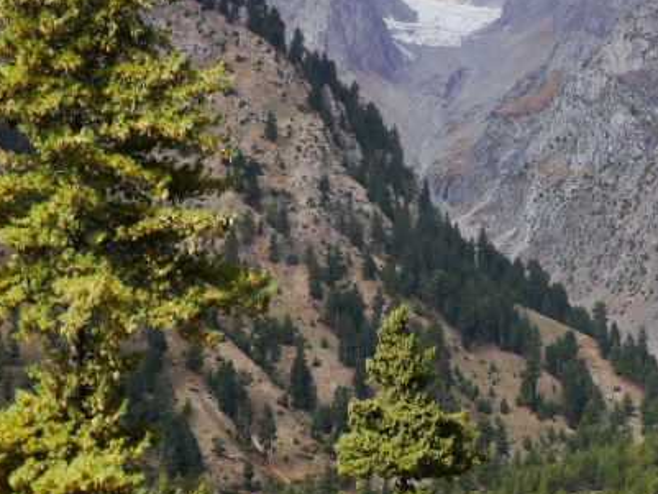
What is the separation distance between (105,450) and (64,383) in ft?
4.13

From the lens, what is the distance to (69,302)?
14174 millimetres

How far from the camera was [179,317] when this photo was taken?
14328 millimetres

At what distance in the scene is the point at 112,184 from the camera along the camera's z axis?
15.2 m

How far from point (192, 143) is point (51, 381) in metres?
4.16

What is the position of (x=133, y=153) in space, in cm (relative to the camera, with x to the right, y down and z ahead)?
(-303, -151, 1544)

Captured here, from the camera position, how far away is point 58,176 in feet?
48.5

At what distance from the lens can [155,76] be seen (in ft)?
48.2

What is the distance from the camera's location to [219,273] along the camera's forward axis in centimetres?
1522

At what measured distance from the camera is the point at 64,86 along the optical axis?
14894mm

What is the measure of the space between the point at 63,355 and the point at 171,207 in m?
2.77

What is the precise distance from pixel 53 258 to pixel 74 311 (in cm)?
137

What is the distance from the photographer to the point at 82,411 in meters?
14.4

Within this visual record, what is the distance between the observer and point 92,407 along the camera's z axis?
562 inches

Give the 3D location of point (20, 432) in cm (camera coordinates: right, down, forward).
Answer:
(-432, 268, 1402)

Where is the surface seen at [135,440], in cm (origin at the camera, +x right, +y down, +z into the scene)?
(-279, 291, 1433)
